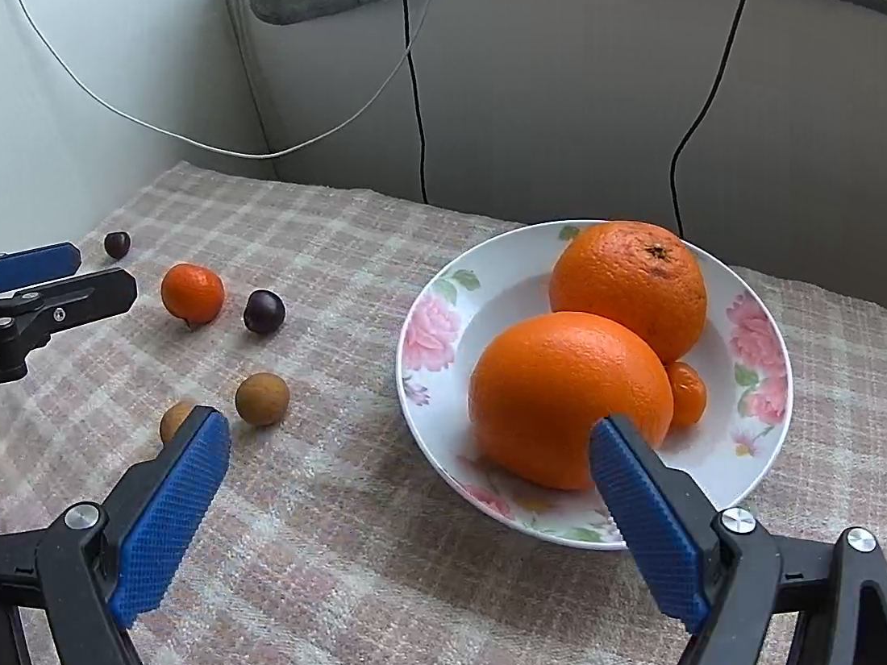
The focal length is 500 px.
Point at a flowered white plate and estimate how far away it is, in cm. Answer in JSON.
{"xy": [493, 286], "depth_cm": 25.2}
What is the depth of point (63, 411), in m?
0.248
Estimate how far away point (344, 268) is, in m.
0.316
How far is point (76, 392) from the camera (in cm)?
25.9
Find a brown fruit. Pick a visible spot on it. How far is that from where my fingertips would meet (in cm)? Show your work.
Where the fingertips would meet: at (409, 418), depth ≈ 12.9 cm
Brown fruit: at (264, 396), depth ≈ 22.3 cm
Forward = object depth - fingertip depth = 22.3 - 12.9 = 9.4 cm
Right of the fingertips ≈ -6.7 cm
Down from the fingertips ≈ 1.8 cm
Distance = sqrt(forward^2 + right^2 + down^2) = sqrt(9.4^2 + (-6.7)^2 + 1.8^2) = 11.7 cm
